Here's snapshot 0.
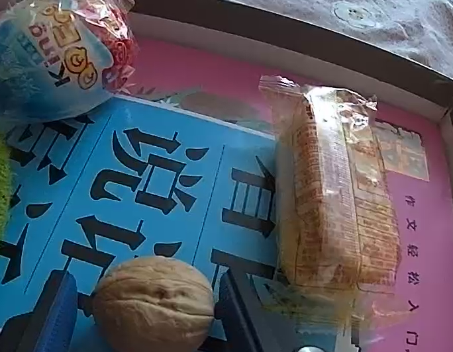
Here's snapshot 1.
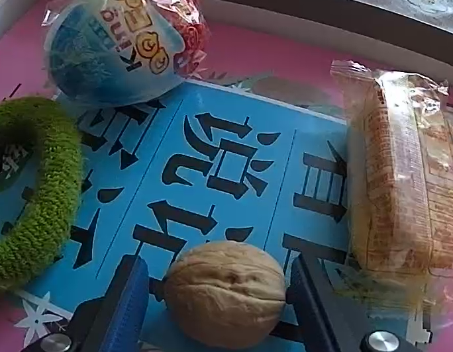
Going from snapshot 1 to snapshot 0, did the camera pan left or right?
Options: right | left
right
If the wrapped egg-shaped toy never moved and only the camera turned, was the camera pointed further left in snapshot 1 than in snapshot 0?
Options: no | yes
yes
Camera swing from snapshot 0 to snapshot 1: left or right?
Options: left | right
left
